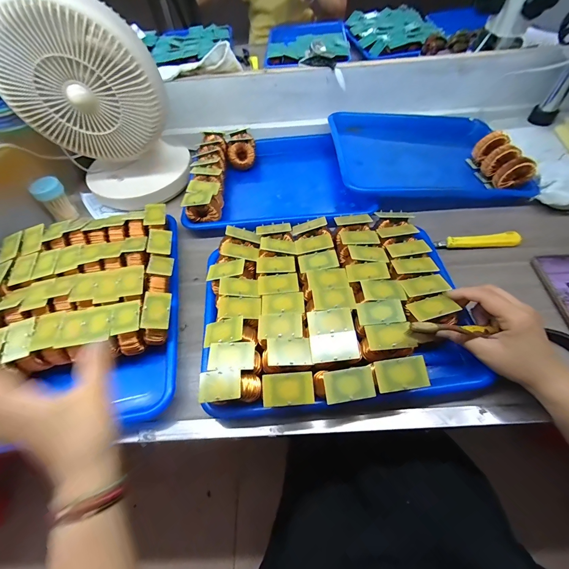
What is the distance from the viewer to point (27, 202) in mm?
475

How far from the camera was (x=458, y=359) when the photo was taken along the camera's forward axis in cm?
35.0

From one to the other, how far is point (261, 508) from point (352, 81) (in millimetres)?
1154

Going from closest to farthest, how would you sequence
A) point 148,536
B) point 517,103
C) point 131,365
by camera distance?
point 131,365 → point 517,103 → point 148,536

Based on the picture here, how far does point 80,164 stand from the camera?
0.550 m

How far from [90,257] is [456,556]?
583 mm

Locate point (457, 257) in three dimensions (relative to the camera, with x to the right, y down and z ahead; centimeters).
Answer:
(26.6, -4.2, 44.5)

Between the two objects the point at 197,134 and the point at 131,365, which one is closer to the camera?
the point at 131,365

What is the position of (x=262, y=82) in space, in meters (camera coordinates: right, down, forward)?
(-0.043, -0.392, 0.564)

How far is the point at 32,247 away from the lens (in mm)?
420

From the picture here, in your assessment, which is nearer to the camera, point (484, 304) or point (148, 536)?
point (484, 304)

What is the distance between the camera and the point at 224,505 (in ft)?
2.844

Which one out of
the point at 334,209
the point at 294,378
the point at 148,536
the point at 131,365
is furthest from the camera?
the point at 148,536

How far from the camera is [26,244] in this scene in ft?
1.382

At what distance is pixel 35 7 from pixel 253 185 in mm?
358

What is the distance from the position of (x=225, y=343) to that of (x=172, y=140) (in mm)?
480

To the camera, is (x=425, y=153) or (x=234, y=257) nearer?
(x=234, y=257)

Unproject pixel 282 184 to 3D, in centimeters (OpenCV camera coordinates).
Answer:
(-0.4, -20.4, 58.7)

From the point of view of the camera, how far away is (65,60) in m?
0.361

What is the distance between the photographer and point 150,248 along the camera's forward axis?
403 mm

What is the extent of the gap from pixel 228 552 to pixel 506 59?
1.333m

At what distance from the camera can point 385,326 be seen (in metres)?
0.323

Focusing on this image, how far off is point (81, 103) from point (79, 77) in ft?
0.105
